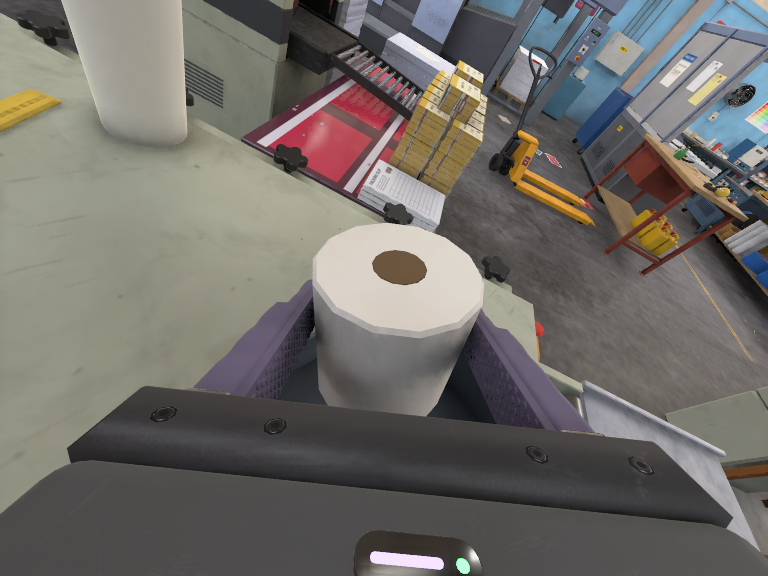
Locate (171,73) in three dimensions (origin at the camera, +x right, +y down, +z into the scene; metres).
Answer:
(-0.249, -0.251, 0.361)

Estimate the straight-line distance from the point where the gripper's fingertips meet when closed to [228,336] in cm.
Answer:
18.6

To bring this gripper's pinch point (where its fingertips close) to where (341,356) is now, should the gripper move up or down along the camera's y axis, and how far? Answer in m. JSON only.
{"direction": "down", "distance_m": 0.022}

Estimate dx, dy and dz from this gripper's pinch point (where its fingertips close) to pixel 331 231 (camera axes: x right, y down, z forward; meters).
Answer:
(-0.080, -0.093, 0.237)

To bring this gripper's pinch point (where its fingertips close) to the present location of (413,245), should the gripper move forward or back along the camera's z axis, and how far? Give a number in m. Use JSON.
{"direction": "back", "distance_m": 0.033}

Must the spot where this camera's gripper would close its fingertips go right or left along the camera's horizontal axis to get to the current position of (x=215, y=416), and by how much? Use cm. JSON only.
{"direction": "left", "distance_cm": 4.1}

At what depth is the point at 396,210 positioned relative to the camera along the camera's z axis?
0.551 m

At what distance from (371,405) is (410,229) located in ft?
0.341

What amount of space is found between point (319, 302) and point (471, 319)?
0.072 meters

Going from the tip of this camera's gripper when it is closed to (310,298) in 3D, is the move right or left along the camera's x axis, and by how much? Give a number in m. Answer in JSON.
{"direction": "left", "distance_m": 0.044}

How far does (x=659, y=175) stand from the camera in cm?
325.6

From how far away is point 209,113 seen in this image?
160.1 centimetres

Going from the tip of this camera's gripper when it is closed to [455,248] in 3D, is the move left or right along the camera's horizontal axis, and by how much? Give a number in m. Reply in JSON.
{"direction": "right", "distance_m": 0.037}

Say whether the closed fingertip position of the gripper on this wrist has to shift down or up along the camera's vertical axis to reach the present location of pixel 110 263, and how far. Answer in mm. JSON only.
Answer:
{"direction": "up", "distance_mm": 35}

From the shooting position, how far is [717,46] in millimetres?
3501

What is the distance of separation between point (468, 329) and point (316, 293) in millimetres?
76

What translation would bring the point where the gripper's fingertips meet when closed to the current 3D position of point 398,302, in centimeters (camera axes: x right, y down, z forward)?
(0.3, -0.5, -6.9)

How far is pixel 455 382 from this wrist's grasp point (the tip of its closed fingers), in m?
0.193

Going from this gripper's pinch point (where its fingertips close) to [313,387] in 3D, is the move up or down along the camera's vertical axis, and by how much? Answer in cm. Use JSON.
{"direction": "down", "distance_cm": 8.5}

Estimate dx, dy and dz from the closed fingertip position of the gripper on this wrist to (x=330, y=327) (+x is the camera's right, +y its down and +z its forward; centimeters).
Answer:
(-2.9, 0.7, -6.5)
